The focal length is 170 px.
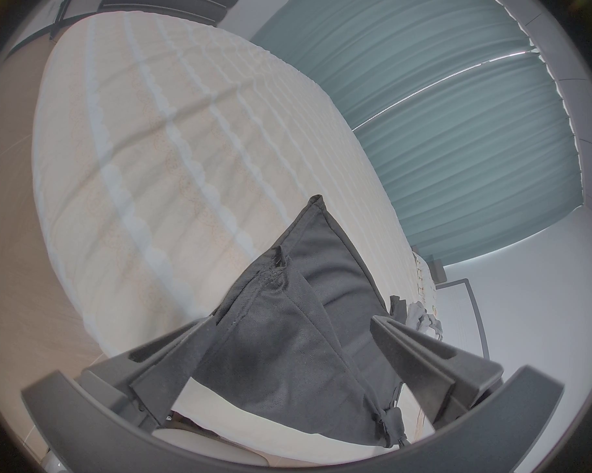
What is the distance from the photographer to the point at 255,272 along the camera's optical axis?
0.160m

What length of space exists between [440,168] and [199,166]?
5.497 feet

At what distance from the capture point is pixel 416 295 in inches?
34.36

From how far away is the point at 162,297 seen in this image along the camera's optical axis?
9.8 centimetres

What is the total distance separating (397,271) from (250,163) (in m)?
0.698

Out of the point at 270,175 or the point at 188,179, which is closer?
the point at 188,179

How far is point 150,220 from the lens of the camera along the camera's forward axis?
0.347ft

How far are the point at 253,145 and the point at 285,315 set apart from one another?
8.91 inches

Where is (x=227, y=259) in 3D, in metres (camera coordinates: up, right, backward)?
(-0.021, -0.063, -0.146)

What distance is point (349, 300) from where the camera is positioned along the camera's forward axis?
0.874 ft

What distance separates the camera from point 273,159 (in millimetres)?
245

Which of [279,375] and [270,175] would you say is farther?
[270,175]

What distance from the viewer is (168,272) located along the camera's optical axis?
0.107m

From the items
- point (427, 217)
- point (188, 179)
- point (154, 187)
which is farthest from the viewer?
point (427, 217)

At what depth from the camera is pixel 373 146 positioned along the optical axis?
51.08 inches

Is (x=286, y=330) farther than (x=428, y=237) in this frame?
No

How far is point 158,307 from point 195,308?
0.029 m

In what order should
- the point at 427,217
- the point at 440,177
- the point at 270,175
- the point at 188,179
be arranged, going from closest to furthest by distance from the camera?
the point at 188,179, the point at 270,175, the point at 440,177, the point at 427,217

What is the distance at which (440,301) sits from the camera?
109.1 cm

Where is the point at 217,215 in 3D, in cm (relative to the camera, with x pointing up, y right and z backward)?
(2.0, -7.6, -15.2)

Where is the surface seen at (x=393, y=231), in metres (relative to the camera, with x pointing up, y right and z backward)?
(0.028, 0.522, -0.831)

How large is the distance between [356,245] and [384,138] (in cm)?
135.3

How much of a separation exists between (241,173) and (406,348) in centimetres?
21.5
